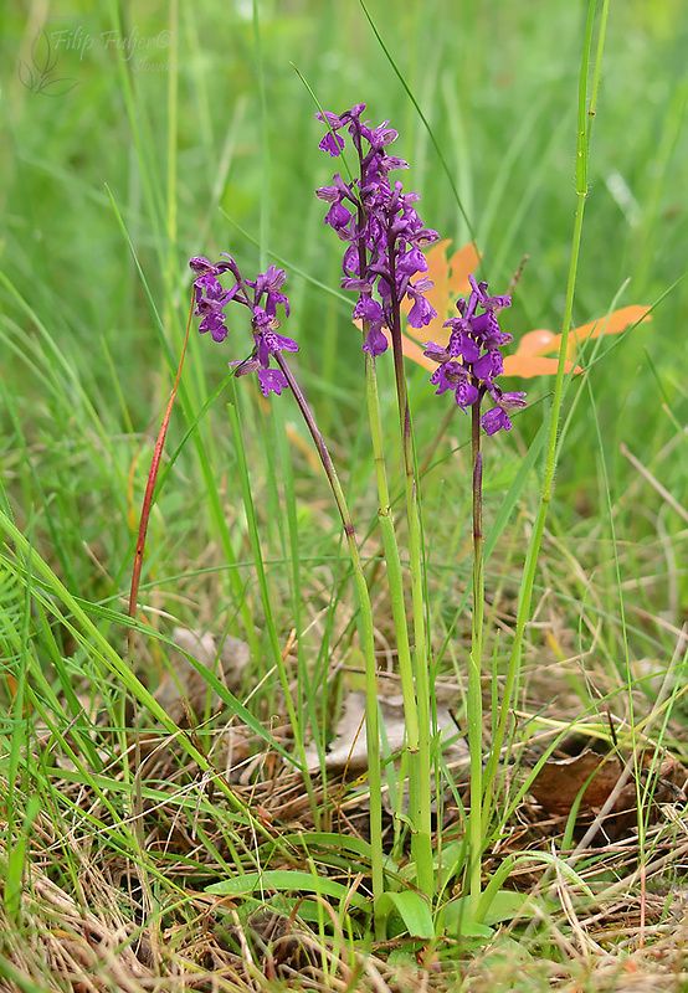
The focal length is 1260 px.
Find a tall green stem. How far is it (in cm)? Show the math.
Position in the image: (419, 628)
Edge pixels: (389, 256), (429, 891)
Apparent span = sqrt((429 - 389)^2 + (891 - 256)^2) = 636 px
Actual span: about 16.6 cm
Distance from the camera = focal length * actual span / apparent span = 1260 * 16.6 / 636 = 32.9 cm
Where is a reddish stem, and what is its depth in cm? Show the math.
Position in the image: (152, 488)
Edge pixels: (129, 652), (191, 299)
Apparent span = sqrt((191 - 129)^2 + (652 - 299)^2) = 358 px
Actual span: about 9.8 cm
Distance from the camera = focal length * actual span / apparent span = 1260 * 9.8 / 358 = 34.5 cm
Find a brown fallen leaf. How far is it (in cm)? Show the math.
Position in the image: (604, 782)
Edge pixels: (530, 786), (684, 777)
Apparent span = sqrt((684 - 530)^2 + (786 - 777)^2) = 154 px
Actual span: about 4.7 cm
Distance from the camera = focal length * actual span / apparent span = 1260 * 4.7 / 154 = 38.5 cm
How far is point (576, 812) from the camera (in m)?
0.38
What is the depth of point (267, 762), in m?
0.41
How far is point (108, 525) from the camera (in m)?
0.49
